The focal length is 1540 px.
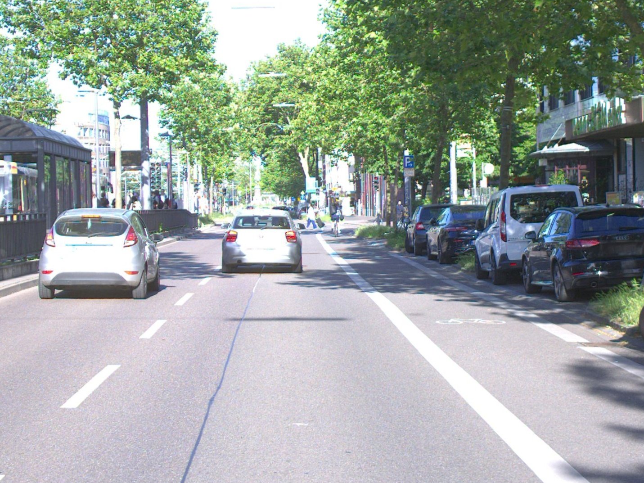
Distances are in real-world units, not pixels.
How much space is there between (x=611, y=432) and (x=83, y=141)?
29.0 meters

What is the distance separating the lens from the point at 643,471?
876cm

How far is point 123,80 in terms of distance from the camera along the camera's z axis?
56.7 m

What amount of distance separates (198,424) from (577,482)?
3.07 m

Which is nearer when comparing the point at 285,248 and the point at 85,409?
the point at 85,409

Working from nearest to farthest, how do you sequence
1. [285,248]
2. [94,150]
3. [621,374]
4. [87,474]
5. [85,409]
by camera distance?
[87,474] < [85,409] < [621,374] < [285,248] < [94,150]

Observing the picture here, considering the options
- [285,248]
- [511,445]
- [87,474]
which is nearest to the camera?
[87,474]

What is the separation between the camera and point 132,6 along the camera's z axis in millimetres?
52803

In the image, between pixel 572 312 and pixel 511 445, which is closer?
pixel 511 445

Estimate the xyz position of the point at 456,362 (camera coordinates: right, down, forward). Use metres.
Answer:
(1.27, 1.13, 14.57)

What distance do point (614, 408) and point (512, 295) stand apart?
12.3 meters

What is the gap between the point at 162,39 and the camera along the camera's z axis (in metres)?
54.1

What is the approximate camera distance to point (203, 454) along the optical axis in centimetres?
931

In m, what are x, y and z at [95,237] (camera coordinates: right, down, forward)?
(-3.43, -0.06, 23.33)

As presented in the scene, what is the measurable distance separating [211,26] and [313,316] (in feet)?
125

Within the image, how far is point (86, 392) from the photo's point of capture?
12138mm

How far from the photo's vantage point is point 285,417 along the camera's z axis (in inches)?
426

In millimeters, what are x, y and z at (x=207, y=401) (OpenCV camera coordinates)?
(-865, 1202, 11653)

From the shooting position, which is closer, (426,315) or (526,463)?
(526,463)

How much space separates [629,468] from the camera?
8924 mm

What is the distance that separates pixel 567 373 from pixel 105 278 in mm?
11055

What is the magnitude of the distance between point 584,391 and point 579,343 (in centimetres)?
422

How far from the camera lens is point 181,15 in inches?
2230
